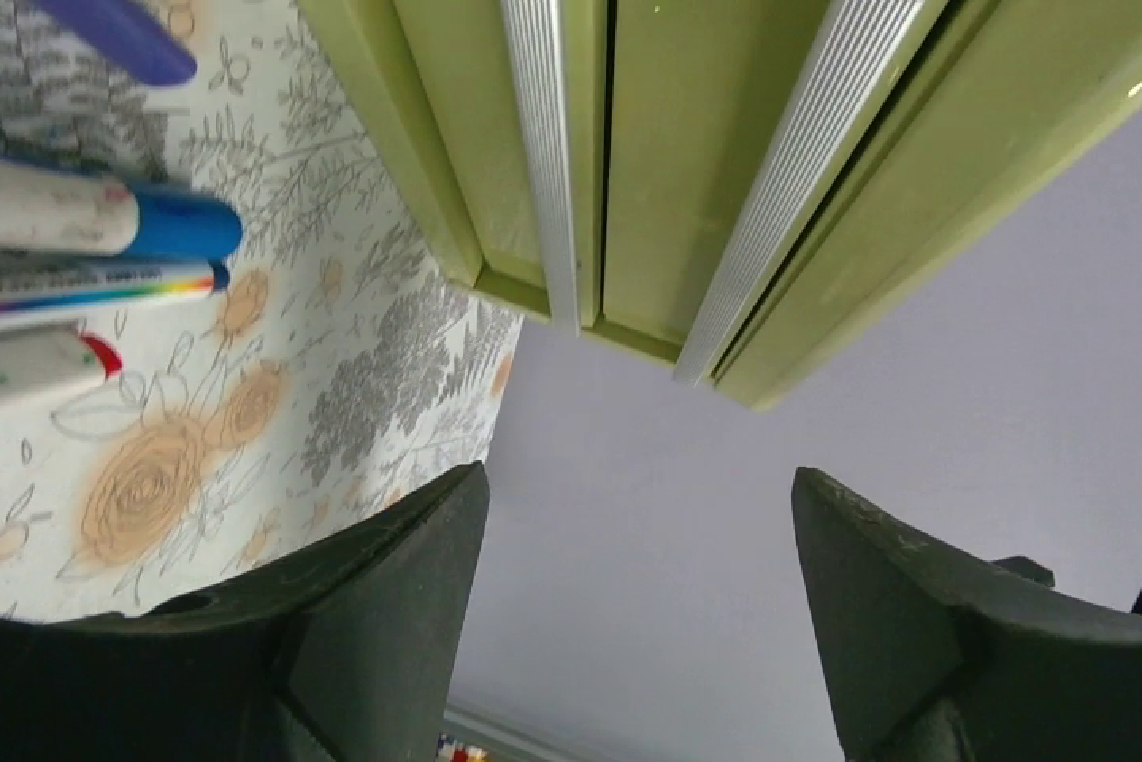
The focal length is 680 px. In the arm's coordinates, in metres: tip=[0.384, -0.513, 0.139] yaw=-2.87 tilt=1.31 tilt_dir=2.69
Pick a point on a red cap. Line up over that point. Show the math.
Red cap: pixel (100, 348)
Spot straight below the gripper: (159, 304)
Error right in the picture ~ -0.011 m
Error up in the picture ~ 0.009 m (as if seen from straight overhead; perspective puts the point's pixel below the landing spot)
Picture right, in the arm's axes = (cos(yaw), sin(yaw)) = (cos(-2.87), sin(-2.87)) = (-0.963, -0.268)
Picture up, in the arm's axes = (-sin(yaw), cos(yaw)) = (0.268, -0.963)
Move = error right * picture right + error up * picture up = -0.011 * (-0.963, -0.268) + 0.009 * (0.268, -0.963) = (0.013, -0.006) m
Target = tip + move = (0.384, -0.513) + (0.013, -0.006) = (0.397, -0.519) m
Distance to move = sqrt(0.013**2 + (-0.006)**2) = 0.014 m
Already lined up (within 0.02 m)? 0.014 < 0.02, so yes
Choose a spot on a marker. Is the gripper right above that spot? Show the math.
Marker: pixel (40, 210)
Spot straight below the gripper: (159, 304)
Error right in the picture ~ 0.013 m (as if seen from straight overhead; perspective puts the point's pixel left of the landing spot)
Error up in the picture ~ 0.039 m
Picture right, in the arm's axes = (cos(yaw), sin(yaw)) = (cos(-2.87), sin(-2.87)) = (-0.963, -0.268)
Picture up, in the arm's axes = (-sin(yaw), cos(yaw)) = (0.268, -0.963)
Move = error right * picture right + error up * picture up = 0.013 * (-0.963, -0.268) + 0.039 * (0.268, -0.963) = (-0.002, -0.041) m
Target = tip + move = (0.384, -0.513) + (-0.002, -0.041) = (0.382, -0.554) m
Distance to move = sqrt((-0.002)**2 + (-0.041)**2) = 0.041 m
Lined up (within 0.02 m)? 0.041 >= 0.02, so no
